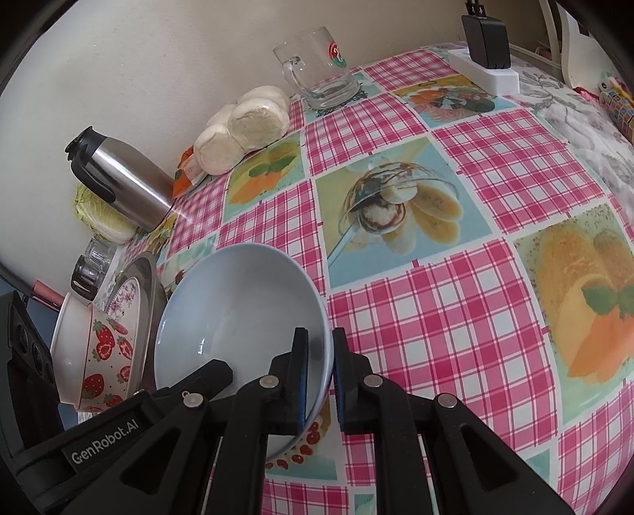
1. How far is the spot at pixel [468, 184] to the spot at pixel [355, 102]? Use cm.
20.7 cm
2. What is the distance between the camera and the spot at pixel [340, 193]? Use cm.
19.7 cm
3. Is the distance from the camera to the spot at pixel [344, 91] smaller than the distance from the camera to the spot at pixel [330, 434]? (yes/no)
no
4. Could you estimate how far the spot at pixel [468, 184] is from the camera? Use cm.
14.2 cm
